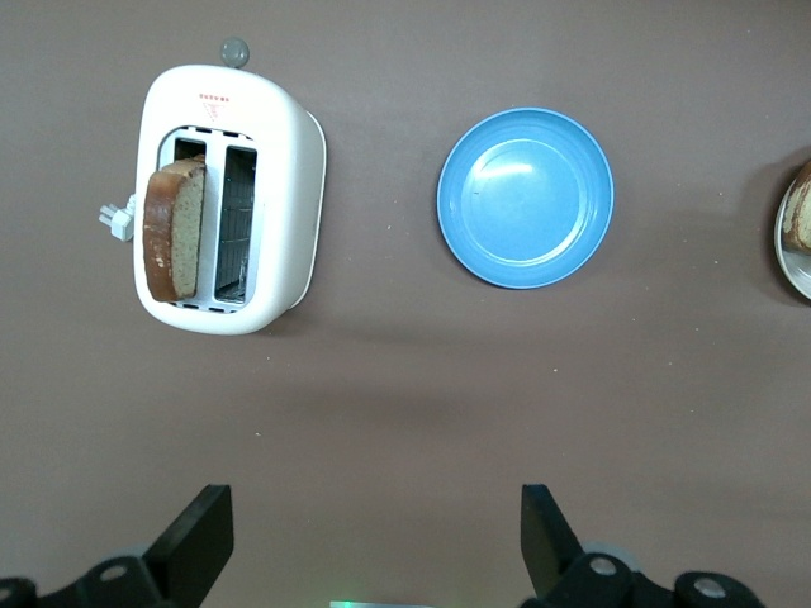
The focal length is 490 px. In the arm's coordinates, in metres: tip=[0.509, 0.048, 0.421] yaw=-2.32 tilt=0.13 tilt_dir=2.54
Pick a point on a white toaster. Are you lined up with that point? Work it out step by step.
White toaster: at (262, 145)
Spot straight below the gripper: (394, 284)
Offset right in the image ≈ -0.100 m
Offset up in the image ≈ 0.143 m
Image right, in the arm's axes = (cos(yaw), sin(yaw)) = (cos(-2.32), sin(-2.32)) = (-0.681, -0.732)
Image up, in the arm's axes = (-sin(yaw), cos(yaw)) = (0.732, -0.681)
Move = offset right × image right + offset up × image up = -0.100 × (-0.681, -0.732) + 0.143 × (0.732, -0.681) = (0.173, -0.024) m
Goal = tip + move = (0.509, 0.048) + (0.173, -0.024) = (0.682, 0.024) m
Distance to move = √(0.173² + (-0.024)²) = 0.175 m
Lined up (within 0.02 m)? 0.175 ≥ 0.02, so no
